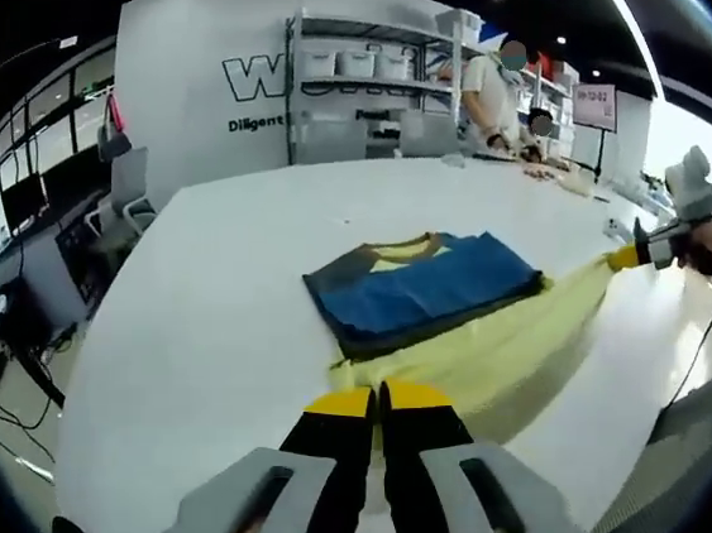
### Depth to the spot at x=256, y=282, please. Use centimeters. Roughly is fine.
About 36 cm

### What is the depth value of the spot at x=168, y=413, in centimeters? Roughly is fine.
About 18 cm

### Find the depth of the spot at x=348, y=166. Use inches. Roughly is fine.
About 38 in

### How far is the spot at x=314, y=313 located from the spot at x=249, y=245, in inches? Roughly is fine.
About 9 in

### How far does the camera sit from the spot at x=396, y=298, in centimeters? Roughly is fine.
About 31 cm

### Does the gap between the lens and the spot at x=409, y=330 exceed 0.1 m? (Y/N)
Y

